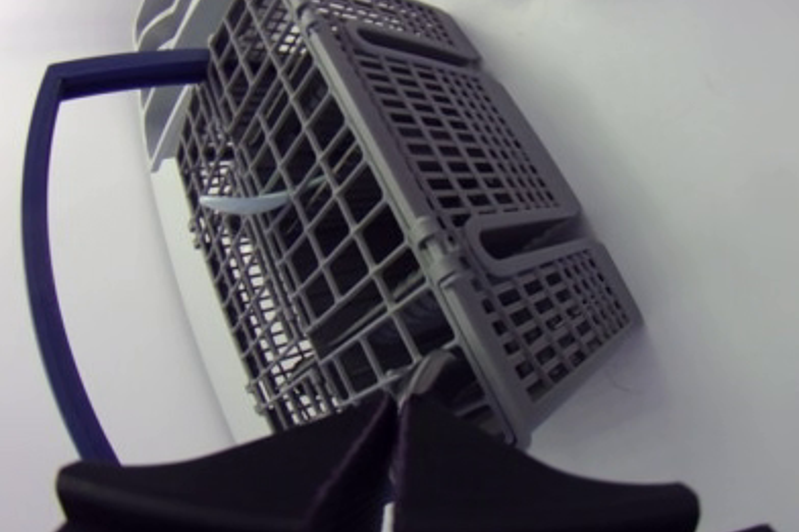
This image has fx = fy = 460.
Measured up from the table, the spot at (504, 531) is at 18.1 cm.
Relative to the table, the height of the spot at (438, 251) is 11.8 cm.
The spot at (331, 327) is 12.0 cm above the table.
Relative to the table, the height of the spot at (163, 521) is 20.5 cm.
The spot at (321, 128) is 11.8 cm above the table.
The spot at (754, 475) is 0.0 cm above the table.
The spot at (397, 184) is 11.8 cm above the table.
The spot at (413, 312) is 12.0 cm above the table.
